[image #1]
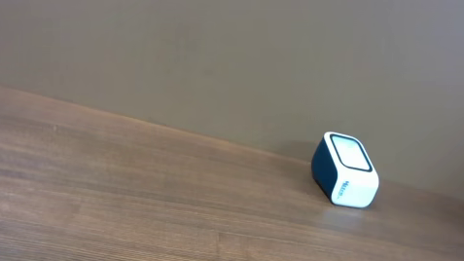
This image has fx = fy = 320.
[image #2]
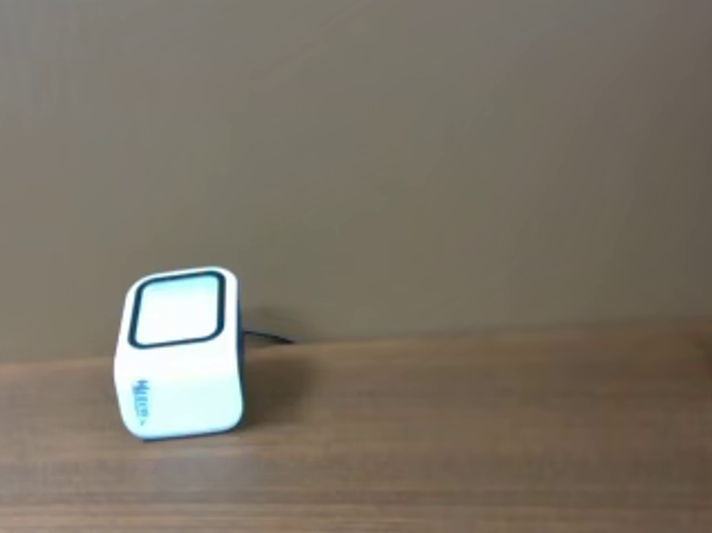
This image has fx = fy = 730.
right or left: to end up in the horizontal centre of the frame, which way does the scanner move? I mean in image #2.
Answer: Right
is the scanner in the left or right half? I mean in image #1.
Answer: Right
